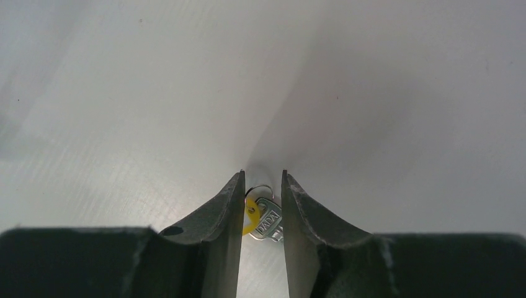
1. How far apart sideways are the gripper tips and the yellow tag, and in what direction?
left: 0.7 centimeters
